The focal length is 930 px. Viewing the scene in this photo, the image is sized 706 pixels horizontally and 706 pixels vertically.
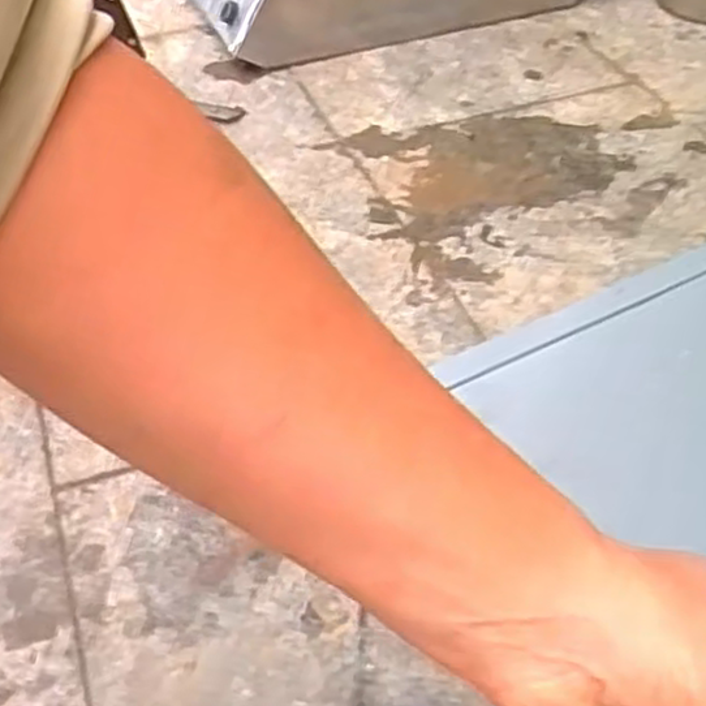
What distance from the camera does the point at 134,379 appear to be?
22.2cm

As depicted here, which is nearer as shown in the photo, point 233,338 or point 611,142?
point 233,338

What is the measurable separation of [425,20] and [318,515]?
0.864 m

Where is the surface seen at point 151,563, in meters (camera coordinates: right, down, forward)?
(-0.114, 0.118, 0.526)

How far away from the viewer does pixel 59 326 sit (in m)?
0.215

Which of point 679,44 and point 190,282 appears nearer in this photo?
point 190,282

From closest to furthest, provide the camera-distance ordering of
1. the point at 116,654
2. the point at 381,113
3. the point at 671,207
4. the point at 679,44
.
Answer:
the point at 116,654 < the point at 671,207 < the point at 381,113 < the point at 679,44

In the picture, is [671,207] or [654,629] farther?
[671,207]

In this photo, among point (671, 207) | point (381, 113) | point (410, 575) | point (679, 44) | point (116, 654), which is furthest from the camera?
point (679, 44)

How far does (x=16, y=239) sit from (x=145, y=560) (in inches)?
13.95

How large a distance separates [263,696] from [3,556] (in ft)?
0.564

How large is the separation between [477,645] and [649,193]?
2.041ft

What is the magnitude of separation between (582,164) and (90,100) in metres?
0.693

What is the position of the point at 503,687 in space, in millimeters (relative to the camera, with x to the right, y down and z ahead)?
(41, 91, 261)

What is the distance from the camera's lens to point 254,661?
1.599 feet

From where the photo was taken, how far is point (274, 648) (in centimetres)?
49.3

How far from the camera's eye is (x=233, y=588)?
517 millimetres

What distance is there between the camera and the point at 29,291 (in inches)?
8.27

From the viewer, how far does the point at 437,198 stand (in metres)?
0.785

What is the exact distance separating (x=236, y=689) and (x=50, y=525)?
0.153 m

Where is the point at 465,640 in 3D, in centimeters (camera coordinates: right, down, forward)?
(3.0, 7.7, 25.6)

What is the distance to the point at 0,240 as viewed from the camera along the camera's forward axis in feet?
0.676

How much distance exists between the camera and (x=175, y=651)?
489mm
